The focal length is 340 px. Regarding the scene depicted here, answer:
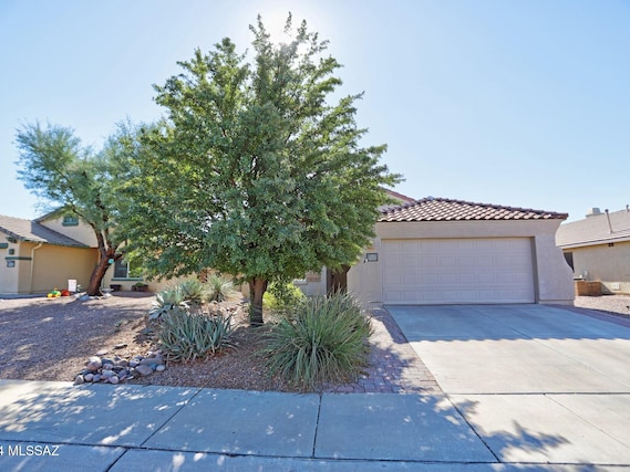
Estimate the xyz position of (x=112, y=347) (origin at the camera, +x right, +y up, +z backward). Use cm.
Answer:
(-413, -228, -695)

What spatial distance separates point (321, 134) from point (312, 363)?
4.94 meters

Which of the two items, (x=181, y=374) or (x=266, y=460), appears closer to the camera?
(x=266, y=460)

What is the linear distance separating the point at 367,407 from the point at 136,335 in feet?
19.4

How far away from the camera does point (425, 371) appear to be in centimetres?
549

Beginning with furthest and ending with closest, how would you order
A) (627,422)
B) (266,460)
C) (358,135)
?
(358,135)
(627,422)
(266,460)

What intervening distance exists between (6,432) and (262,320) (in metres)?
4.91

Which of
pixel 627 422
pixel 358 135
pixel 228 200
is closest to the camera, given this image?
pixel 627 422

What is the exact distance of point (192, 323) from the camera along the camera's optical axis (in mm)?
6352

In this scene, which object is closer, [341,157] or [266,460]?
[266,460]

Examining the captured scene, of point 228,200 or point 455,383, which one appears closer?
point 455,383

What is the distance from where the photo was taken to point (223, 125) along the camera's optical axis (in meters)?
6.53

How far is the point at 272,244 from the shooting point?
637 centimetres

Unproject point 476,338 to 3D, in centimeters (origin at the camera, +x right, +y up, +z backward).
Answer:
(350, -222, -732)

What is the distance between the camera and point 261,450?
3340mm

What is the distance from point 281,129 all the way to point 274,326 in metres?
3.86

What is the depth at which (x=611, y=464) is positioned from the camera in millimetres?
3024

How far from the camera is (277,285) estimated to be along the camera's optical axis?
766 cm

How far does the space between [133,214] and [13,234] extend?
16514mm

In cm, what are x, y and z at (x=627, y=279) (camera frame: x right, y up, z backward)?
(1486, -204, -1602)

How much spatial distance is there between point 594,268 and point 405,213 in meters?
13.3

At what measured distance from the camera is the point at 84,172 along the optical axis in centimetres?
1483

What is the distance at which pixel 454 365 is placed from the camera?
5759mm
